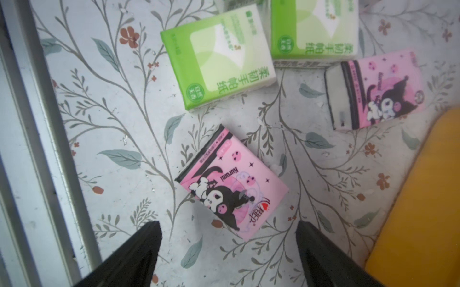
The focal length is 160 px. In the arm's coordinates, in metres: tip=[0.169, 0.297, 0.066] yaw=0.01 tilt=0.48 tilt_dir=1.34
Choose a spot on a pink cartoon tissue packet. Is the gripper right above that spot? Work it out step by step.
Pink cartoon tissue packet: at (226, 176)
Spot straight below the gripper: (224, 212)
Offset right in the picture ≈ 0.000 m
Offset up in the picture ≈ 0.026 m
Picture right, in the arm's axes = (cos(yaw), sin(yaw)) = (cos(0.01), sin(0.01)) = (1.000, 0.010)
Picture up, in the arm's axes = (-sin(yaw), cos(yaw)) = (-0.010, 1.000)
Move = offset right * picture right + offset up * picture up = 0.000 * (1.000, 0.010) + 0.026 * (-0.010, 1.000) = (0.000, 0.026) m
Goal = tip + move = (0.169, 0.297) + (0.000, 0.026) = (0.169, 0.323) m
Length of the move = sqrt(0.000^2 + 0.026^2) = 0.026 m
Lined up (within 0.02 m)? 0.026 >= 0.02, so no
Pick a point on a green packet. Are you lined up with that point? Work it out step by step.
Green packet: at (218, 50)
Spot straight below the gripper: (224, 212)
Offset right in the picture ≈ -0.007 m
Offset up in the picture ≈ 0.110 m
Picture right, in the arm's axes = (cos(yaw), sin(yaw)) = (cos(0.01), sin(0.01)) = (1.000, 0.010)
Picture up, in the arm's axes = (-sin(yaw), cos(yaw)) = (-0.010, 1.000)
Move = offset right * picture right + offset up * picture up = -0.007 * (1.000, 0.010) + 0.110 * (-0.010, 1.000) = (-0.008, 0.110) m
Goal = tip + move = (0.169, 0.297) + (-0.008, 0.110) = (0.161, 0.407) m
Length of the move = sqrt((-0.008)^2 + 0.110^2) = 0.110 m
Lined up (within 0.02 m)? 0.110 >= 0.02, so no
